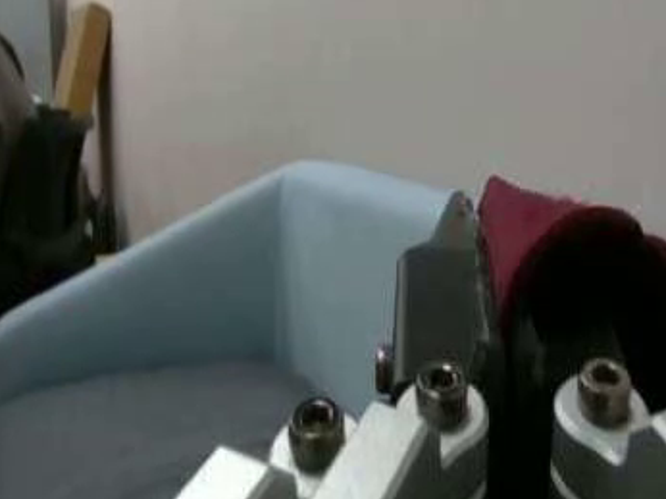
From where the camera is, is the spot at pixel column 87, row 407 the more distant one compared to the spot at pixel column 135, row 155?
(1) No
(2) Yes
1
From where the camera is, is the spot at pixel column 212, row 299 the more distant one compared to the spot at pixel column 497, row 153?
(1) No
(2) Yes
2
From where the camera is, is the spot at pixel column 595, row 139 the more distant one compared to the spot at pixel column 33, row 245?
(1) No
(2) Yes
1
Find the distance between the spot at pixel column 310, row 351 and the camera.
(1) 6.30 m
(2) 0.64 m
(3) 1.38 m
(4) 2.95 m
3
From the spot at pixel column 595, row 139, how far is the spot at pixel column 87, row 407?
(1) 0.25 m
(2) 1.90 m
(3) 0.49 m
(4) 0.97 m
4
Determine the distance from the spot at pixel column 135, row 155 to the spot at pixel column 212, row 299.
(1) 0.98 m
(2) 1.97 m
2
